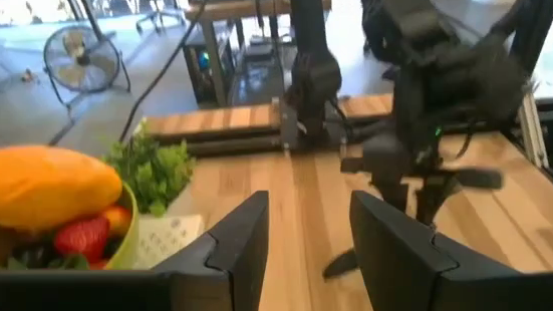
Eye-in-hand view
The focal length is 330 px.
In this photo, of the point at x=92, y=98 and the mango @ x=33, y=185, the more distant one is the point at x=92, y=98.
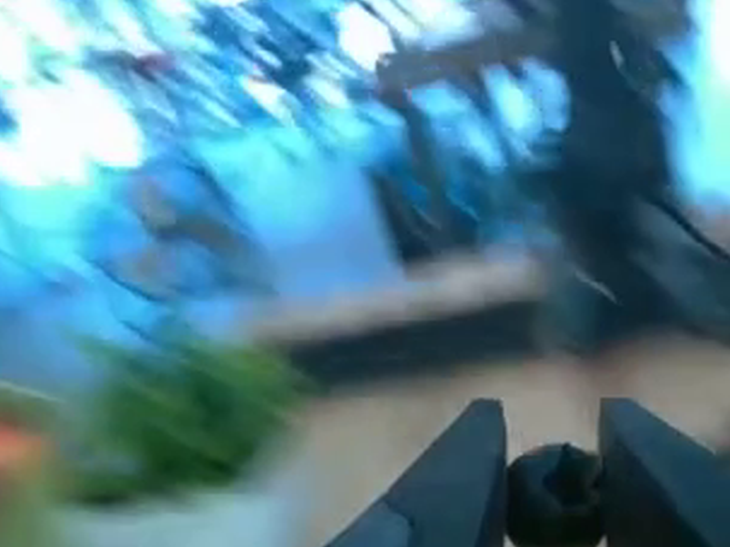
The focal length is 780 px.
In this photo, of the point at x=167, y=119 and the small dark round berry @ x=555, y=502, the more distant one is the point at x=167, y=119.
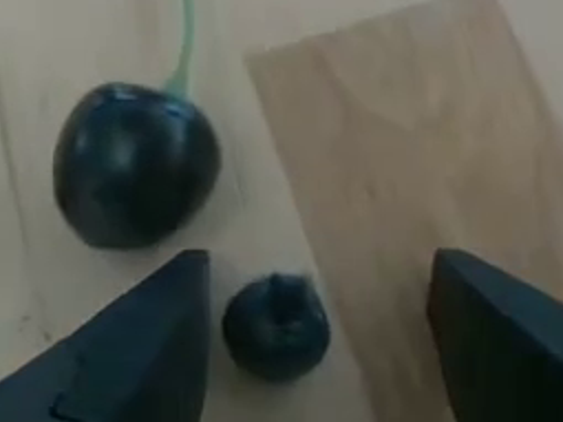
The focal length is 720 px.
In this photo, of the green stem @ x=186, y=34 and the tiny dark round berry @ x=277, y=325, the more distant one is the green stem.
